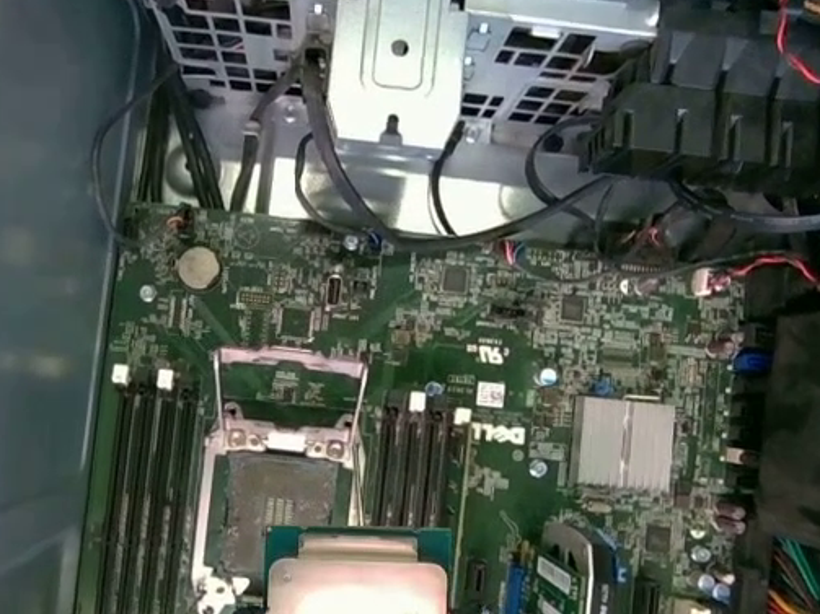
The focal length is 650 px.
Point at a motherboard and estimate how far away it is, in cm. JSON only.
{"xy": [533, 412], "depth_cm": 31.1}
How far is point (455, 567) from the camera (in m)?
0.304
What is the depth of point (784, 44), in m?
0.231
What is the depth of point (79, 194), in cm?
25.8
